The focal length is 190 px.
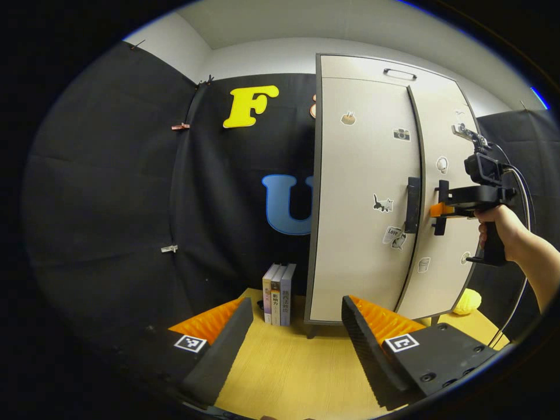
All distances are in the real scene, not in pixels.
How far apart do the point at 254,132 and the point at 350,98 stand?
578mm

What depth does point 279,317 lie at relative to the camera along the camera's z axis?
0.597 m

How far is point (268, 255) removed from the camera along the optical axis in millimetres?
915

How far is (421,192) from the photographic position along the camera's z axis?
36.1cm

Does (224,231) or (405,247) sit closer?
(405,247)

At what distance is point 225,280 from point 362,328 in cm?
103.4

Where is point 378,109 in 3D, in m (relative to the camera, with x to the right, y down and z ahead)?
(0.253, -0.306, 0.376)

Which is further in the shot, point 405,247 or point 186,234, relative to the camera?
point 186,234

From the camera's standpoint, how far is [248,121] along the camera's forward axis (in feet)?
2.823

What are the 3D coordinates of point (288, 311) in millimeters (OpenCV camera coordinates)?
(23, 419, 586)

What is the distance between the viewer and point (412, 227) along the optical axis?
1.155 ft

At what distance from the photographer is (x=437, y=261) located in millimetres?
353

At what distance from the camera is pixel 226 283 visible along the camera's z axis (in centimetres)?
97.5

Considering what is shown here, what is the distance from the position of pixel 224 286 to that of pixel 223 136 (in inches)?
37.46

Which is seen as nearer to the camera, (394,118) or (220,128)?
(394,118)

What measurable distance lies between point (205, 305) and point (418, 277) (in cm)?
114.8

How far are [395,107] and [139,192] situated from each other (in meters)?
1.026

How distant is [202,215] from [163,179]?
0.305 metres

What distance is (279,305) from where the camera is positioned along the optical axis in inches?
23.19

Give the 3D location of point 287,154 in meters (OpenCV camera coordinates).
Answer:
(0.031, -0.299, 0.847)

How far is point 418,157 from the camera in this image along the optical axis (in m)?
0.360
